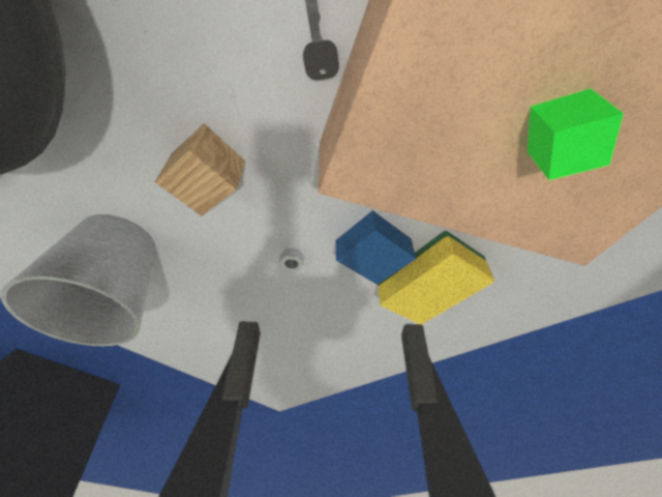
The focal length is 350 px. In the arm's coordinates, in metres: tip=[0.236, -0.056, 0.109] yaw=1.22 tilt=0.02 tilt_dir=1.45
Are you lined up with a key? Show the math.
Key: pixel (319, 49)
Spot straight below the gripper: (330, 169)
Offset right in the image: about -0.007 m
Offset up in the image: about 0.041 m
Image right, in the arm's axes = (cos(yaw), sin(yaw)) = (cos(1.22), sin(1.22)) = (0.344, 0.939)
Image up, in the arm's axes = (-sin(yaw), cos(yaw)) = (-0.939, 0.344)
Move = offset right * image right + offset up * image up = -0.007 * (0.344, 0.939) + 0.041 * (-0.939, 0.344) = (-0.041, 0.008) m
Target = tip + move = (0.236, -0.056) + (-0.041, 0.008) = (0.195, -0.048) m
Length of the move = sqrt((-0.041)^2 + 0.008^2) = 0.042 m
Lined up (within 0.02 m)? 0.042 >= 0.02, so no
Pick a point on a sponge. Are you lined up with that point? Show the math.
Sponge: pixel (435, 280)
Spot straight below the gripper: (330, 169)
Offset right in the image: about 0.091 m
Offset up in the image: about -0.125 m
Image right, in the arm's axes = (cos(yaw), sin(yaw)) = (cos(1.22), sin(1.22)) = (0.344, 0.939)
Image up, in the arm's axes = (-sin(yaw), cos(yaw)) = (-0.939, 0.344)
Move = offset right * image right + offset up * image up = 0.091 * (0.344, 0.939) + (-0.125) * (-0.939, 0.344) = (0.149, 0.042) m
Target = tip + move = (0.236, -0.056) + (0.149, 0.042) = (0.385, -0.014) m
Length of the move = sqrt(0.149^2 + 0.042^2) = 0.155 m
Lined up (within 0.02 m)? 0.155 >= 0.02, so no
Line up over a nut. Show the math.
Nut: pixel (292, 263)
Spot straight below the gripper: (330, 169)
Offset right in the image: about -0.033 m
Offset up in the image: about -0.136 m
Image right, in the arm's axes = (cos(yaw), sin(yaw)) = (cos(1.22), sin(1.22)) = (0.344, 0.939)
Image up, in the arm's axes = (-sin(yaw), cos(yaw)) = (-0.939, 0.344)
Move = offset right * image right + offset up * image up = -0.033 * (0.344, 0.939) + (-0.136) * (-0.939, 0.344) = (0.116, -0.078) m
Target = tip + move = (0.236, -0.056) + (0.116, -0.078) = (0.352, -0.134) m
Length of the move = sqrt(0.116^2 + (-0.078)^2) = 0.140 m
Lined up before moving (within 0.02 m)? 0.140 >= 0.02, so no
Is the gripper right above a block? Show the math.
Block: pixel (202, 171)
Spot straight below the gripper: (330, 169)
Offset right in the image: about -0.078 m
Offset up in the image: about -0.018 m
Image right, in the arm's axes = (cos(yaw), sin(yaw)) = (cos(1.22), sin(1.22)) = (0.344, 0.939)
Image up, in the arm's axes = (-sin(yaw), cos(yaw)) = (-0.939, 0.344)
Move = offset right * image right + offset up * image up = -0.078 * (0.344, 0.939) + (-0.018) * (-0.939, 0.344) = (-0.010, -0.079) m
Target = tip + move = (0.236, -0.056) + (-0.010, -0.079) = (0.226, -0.135) m
Length of the move = sqrt((-0.010)^2 + (-0.079)^2) = 0.080 m
Lined up (within 0.02 m)? 0.080 >= 0.02, so no
